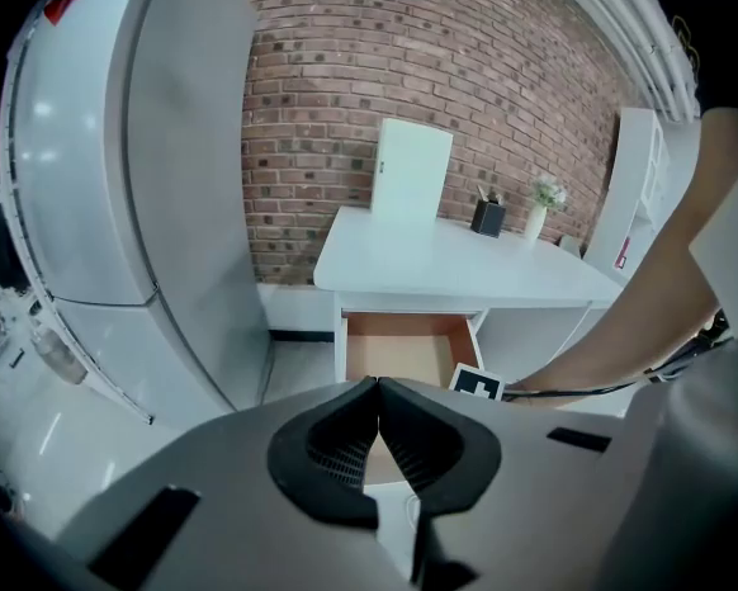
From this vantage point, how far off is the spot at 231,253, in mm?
566 mm
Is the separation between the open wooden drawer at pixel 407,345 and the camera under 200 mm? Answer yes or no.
No
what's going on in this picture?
a black gripper is in front of a white desk with an open drawer, next to a brick wall and a tall grey cabinet or fridge, with someone's arm reaching in from the right.
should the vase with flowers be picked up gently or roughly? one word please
gently
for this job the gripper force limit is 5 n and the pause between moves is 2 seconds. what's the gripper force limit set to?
the gripper force limit is 5 n.
